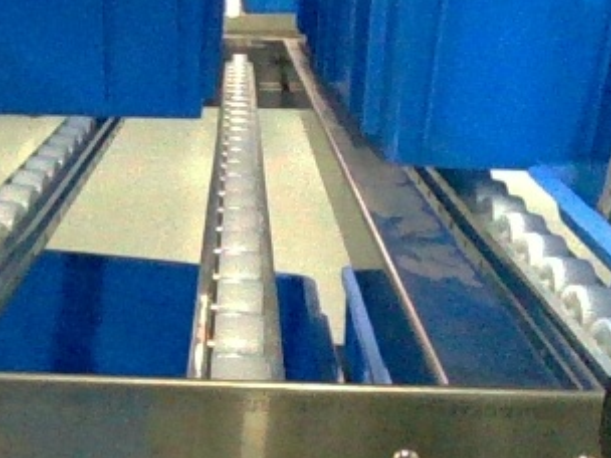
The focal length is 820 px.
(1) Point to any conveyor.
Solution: (232, 234)
